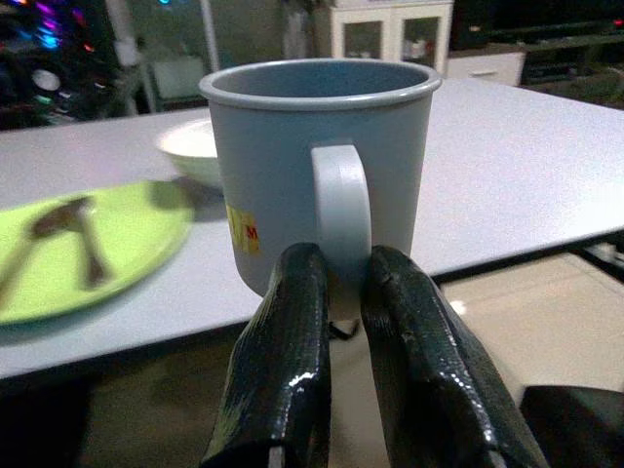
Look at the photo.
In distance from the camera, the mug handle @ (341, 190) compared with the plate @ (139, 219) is closer.
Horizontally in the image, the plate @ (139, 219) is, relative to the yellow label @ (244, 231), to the left.
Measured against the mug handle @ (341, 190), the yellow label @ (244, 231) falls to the left in the image.
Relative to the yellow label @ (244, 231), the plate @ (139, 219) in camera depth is farther.
